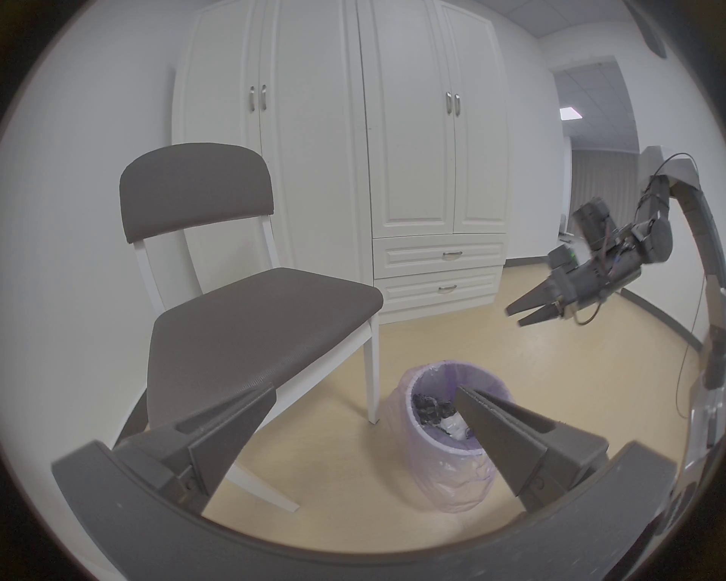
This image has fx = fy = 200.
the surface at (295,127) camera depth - 56.6 centimetres
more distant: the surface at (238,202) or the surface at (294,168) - the surface at (294,168)
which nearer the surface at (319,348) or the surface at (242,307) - the surface at (319,348)
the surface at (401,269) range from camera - 88.6 centimetres
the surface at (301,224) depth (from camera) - 72.8 centimetres
